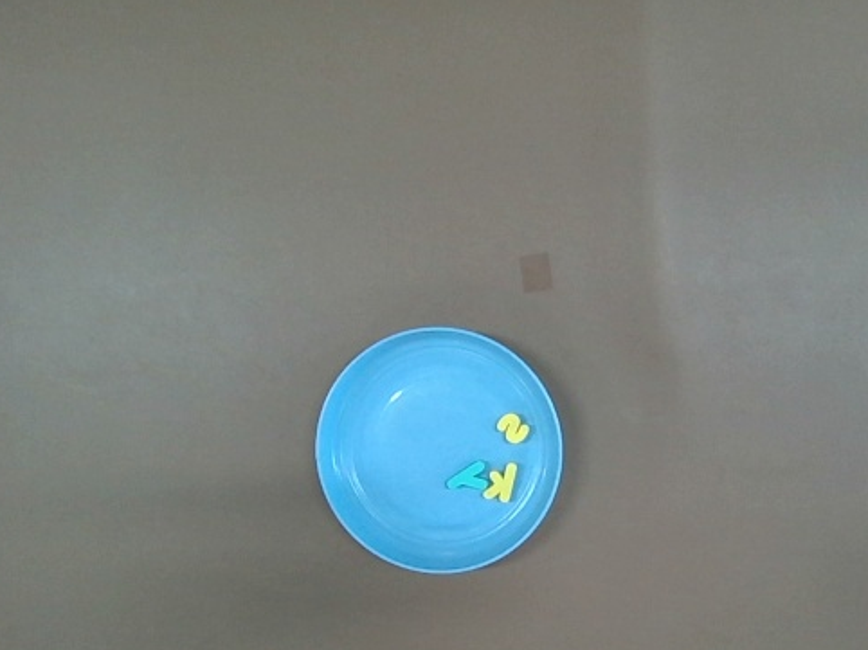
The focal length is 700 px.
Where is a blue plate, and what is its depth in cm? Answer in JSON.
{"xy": [413, 447], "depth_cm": 57.9}
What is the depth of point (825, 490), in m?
0.57
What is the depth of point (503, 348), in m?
0.55
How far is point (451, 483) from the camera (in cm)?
57.6
